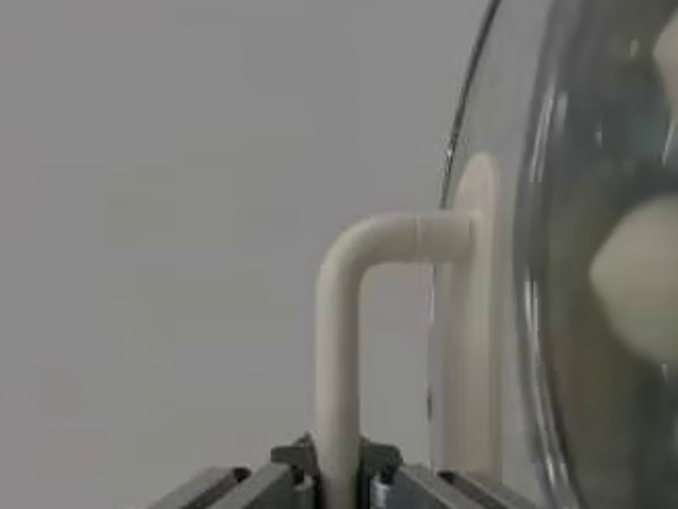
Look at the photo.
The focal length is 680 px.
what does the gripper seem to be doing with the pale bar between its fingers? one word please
grasping
Estimate depth: the point at [238, 158]. No need to be exact.
21 in
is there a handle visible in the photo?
yes, there's a pale curved handle in view.
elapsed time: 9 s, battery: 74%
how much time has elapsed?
9 s have elapsed.
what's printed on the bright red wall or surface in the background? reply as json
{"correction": "the background is plain grey, not bright red", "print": null}
The point at [36, 290] is how far from the camera? No need to be exact.
19 in
Looking at this photo, what's the depth of the point at [313, 90]? No need to be exact.
22 in
What's the extra depth of the point at [5, 296] beyond the steamed baozi seen at [670, 280]? No need to be exact.
7 in
